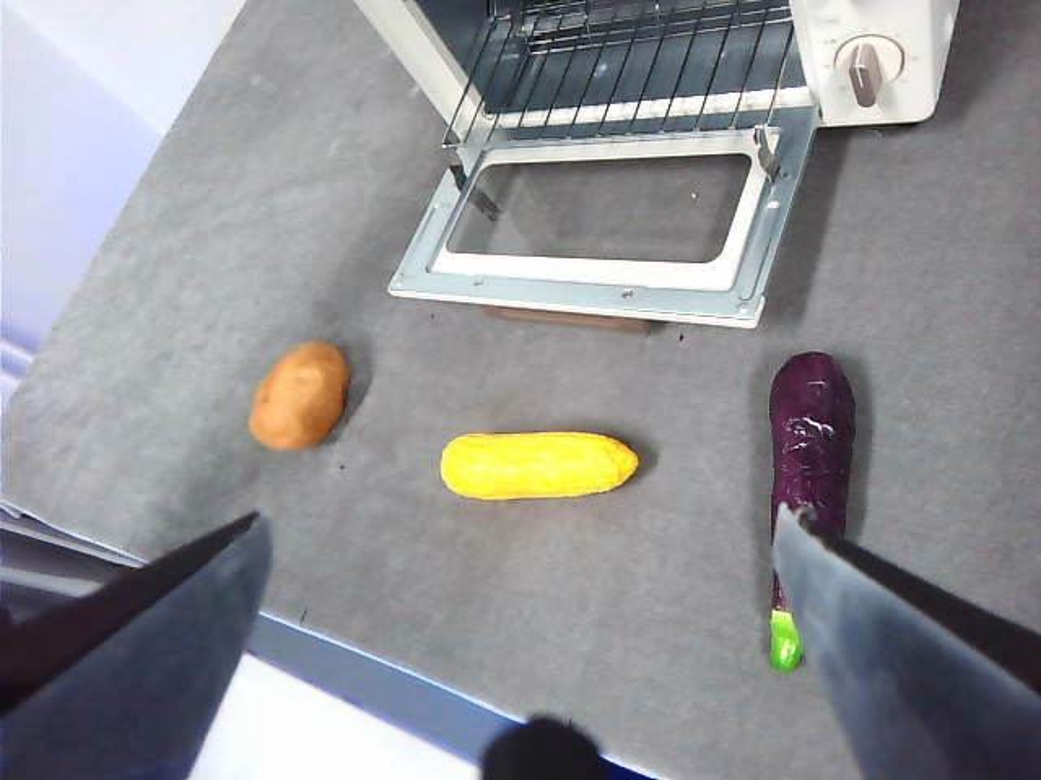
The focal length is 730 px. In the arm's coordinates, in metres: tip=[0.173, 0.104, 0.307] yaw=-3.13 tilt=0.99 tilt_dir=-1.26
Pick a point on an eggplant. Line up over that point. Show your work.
Eggplant: at (812, 446)
Spot straight below the gripper: (771, 729)
Offset right in the image ≈ 0.047 m
Offset up in the image ≈ 0.127 m
Image right, in the arm's axes = (cos(yaw), sin(yaw)) = (cos(-3.13), sin(-3.13)) = (-1.000, -0.012)
Image up, in the arm's axes = (-sin(yaw), cos(yaw)) = (0.012, -1.000)
Move = offset right * image right + offset up * image up = 0.047 * (-1.000, -0.012) + 0.127 * (0.012, -1.000) = (-0.045, -0.128) m
Goal = tip + move = (0.173, 0.104) + (-0.045, -0.128) = (0.128, -0.024) m
Length of the move = sqrt((-0.045)^2 + (-0.128)^2) = 0.136 m
Lined up already (within 0.02 m)? 0.136 >= 0.02, so no
